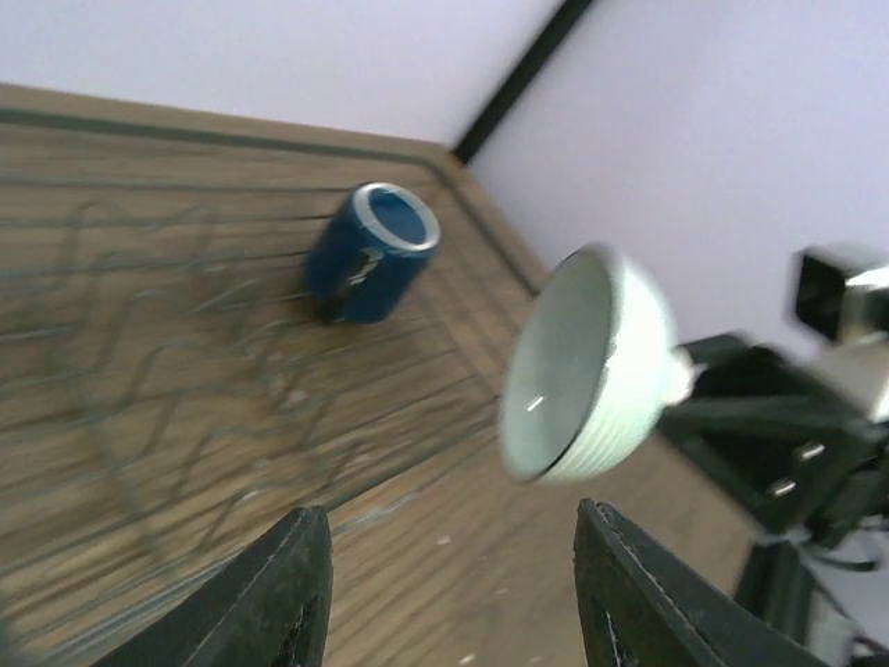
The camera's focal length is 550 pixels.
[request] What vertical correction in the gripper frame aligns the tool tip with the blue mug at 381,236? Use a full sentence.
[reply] In gripper coordinates, the vertical correction needed to align with the blue mug at 381,236 is 30 millimetres down.
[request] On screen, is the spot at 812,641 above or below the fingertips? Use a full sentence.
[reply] The spot at 812,641 appears below the fingertips in the camera image.
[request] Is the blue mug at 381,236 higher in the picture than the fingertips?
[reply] Yes.
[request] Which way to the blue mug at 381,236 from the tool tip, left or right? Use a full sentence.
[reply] The blue mug at 381,236 is positioned to the gripper's left.
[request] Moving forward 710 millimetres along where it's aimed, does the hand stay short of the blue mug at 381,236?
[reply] no
